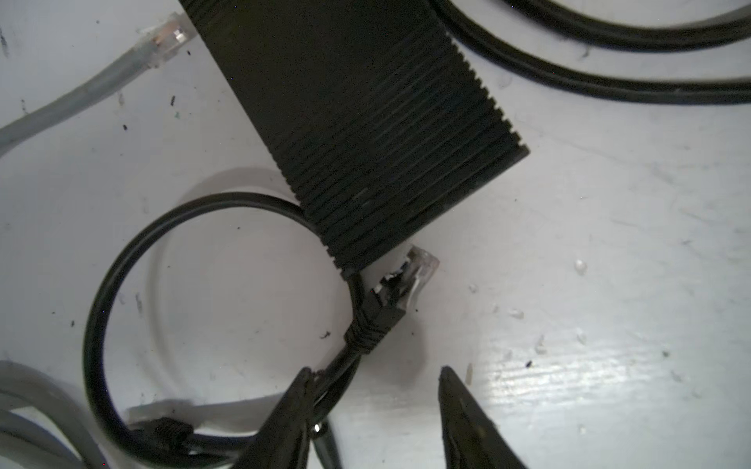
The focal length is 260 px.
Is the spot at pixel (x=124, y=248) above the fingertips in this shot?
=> yes
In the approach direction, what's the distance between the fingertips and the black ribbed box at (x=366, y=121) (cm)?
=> 2.5
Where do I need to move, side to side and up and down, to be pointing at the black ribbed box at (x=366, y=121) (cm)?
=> left by 0.1, then up by 7.9
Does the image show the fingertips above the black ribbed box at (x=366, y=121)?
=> no
